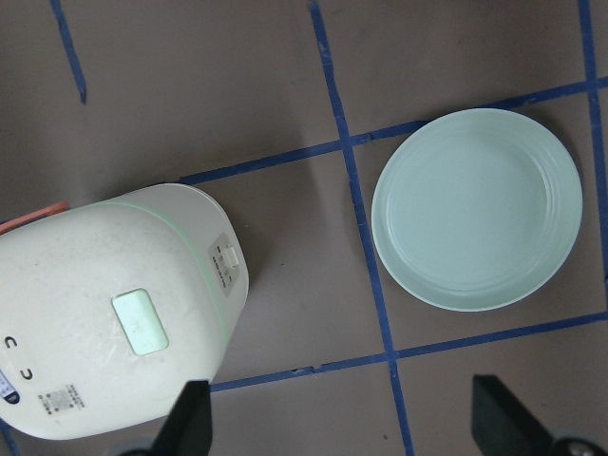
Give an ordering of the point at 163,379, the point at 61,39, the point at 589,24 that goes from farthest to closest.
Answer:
the point at 61,39 > the point at 589,24 > the point at 163,379

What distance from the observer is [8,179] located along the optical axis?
465mm

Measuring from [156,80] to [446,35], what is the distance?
283 millimetres

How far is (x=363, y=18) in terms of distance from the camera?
0.411 meters

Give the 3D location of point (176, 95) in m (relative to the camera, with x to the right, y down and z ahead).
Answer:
(-0.133, -0.129, 0.436)

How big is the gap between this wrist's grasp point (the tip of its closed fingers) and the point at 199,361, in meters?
0.172

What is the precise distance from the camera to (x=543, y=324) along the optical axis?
1.550 ft

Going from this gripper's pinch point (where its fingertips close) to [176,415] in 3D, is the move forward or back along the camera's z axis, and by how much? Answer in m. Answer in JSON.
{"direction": "back", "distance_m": 0.037}

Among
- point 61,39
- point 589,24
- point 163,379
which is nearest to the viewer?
point 163,379

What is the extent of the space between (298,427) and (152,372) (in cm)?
27.5

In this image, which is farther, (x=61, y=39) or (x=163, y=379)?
(x=61, y=39)

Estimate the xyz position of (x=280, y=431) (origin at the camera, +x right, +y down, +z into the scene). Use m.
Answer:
(-0.034, 0.246, 0.521)

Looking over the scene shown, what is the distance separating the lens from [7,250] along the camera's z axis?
288 mm

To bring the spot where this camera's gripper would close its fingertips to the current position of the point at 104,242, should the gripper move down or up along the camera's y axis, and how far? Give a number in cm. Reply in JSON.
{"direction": "up", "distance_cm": 4.9}

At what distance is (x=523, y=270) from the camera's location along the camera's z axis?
44.8 centimetres

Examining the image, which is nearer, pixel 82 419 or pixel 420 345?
pixel 82 419

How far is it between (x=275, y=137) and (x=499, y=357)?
34.1cm

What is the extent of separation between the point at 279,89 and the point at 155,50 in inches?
4.99

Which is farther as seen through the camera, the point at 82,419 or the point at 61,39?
the point at 61,39

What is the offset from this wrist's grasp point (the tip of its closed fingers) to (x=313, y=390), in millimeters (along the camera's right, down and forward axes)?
(-6, 131, 346)

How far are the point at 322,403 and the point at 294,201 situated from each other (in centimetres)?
23.9

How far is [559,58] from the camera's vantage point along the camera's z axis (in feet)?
1.346

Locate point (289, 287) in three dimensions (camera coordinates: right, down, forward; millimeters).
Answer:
(-22, 68, 477)

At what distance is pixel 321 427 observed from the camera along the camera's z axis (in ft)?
1.694

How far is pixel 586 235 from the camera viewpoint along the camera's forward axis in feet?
1.467

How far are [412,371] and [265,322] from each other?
0.174m

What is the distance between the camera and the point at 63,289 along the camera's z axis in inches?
11.31
